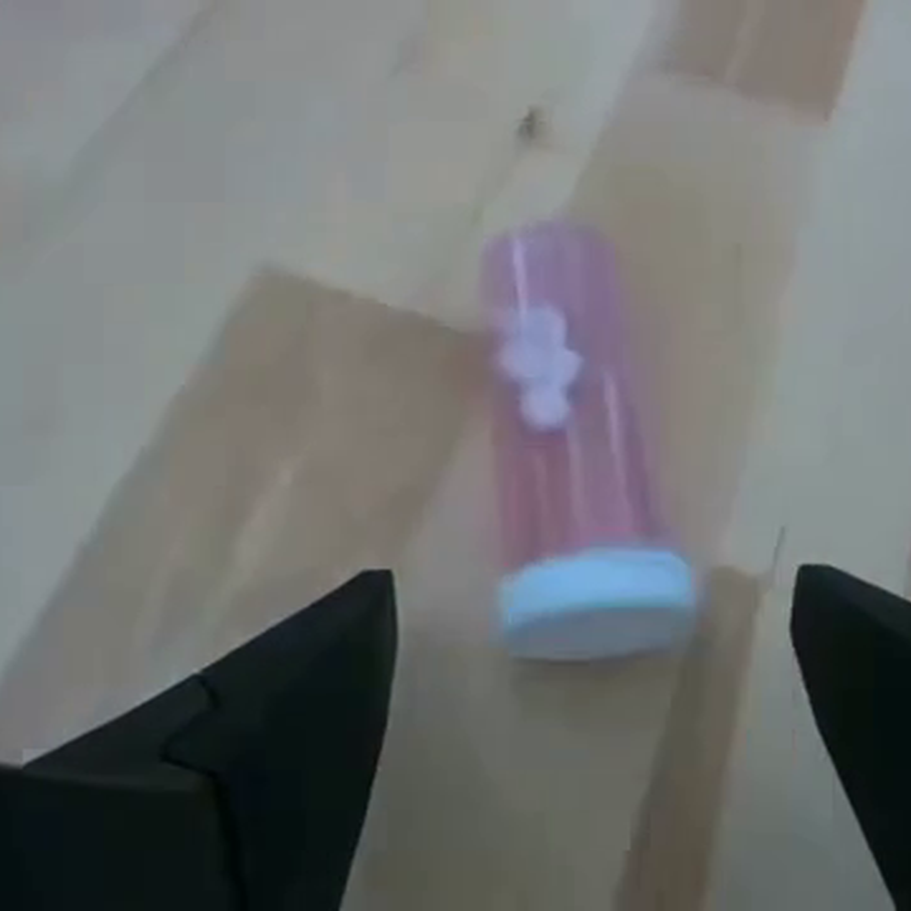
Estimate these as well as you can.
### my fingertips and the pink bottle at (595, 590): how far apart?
~2 millimetres

